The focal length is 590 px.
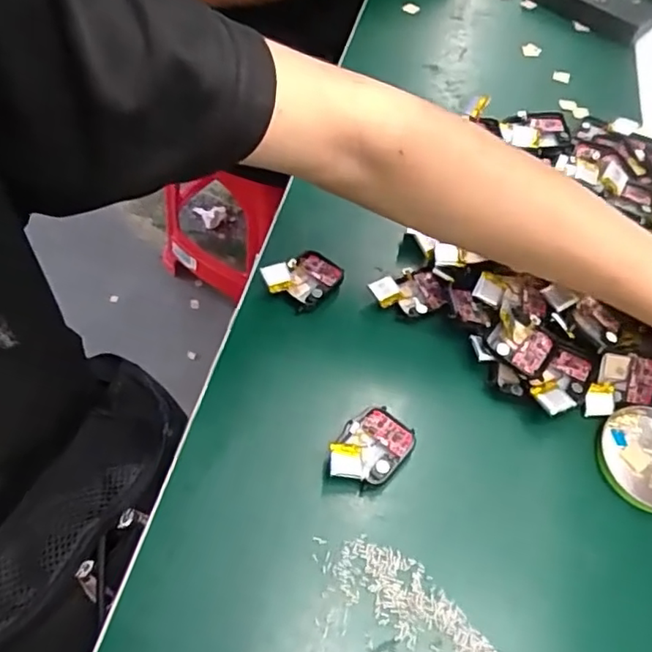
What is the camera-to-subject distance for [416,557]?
12.80 inches

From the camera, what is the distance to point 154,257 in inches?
51.62

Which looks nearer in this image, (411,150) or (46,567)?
(411,150)

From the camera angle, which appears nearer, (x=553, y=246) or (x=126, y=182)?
(x=126, y=182)

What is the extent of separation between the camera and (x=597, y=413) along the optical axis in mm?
377

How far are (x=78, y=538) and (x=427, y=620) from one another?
0.723 feet

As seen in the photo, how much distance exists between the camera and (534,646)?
1.004ft

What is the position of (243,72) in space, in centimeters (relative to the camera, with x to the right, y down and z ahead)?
(-3.7, -11.5, 26.5)

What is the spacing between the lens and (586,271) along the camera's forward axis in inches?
13.02

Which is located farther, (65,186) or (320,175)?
(320,175)

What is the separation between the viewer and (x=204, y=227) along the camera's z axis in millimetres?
1372

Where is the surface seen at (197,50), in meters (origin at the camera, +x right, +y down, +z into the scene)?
(-0.054, -0.117, 0.249)

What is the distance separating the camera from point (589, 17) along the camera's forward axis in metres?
0.642

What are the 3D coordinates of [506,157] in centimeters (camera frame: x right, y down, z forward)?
(9.8, -9.2, 31.9)

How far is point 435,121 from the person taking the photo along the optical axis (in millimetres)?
312

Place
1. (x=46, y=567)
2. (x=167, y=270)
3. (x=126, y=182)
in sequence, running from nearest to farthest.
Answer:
(x=126, y=182)
(x=46, y=567)
(x=167, y=270)

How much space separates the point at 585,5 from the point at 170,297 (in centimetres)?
92.9

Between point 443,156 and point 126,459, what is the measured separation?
0.959ft

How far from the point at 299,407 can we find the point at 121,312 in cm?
96.2

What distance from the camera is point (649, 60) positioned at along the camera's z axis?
0.632m

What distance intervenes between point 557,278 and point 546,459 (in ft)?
0.371

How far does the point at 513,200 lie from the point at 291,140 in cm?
12.4

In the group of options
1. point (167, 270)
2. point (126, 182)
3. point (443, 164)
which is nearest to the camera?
point (126, 182)
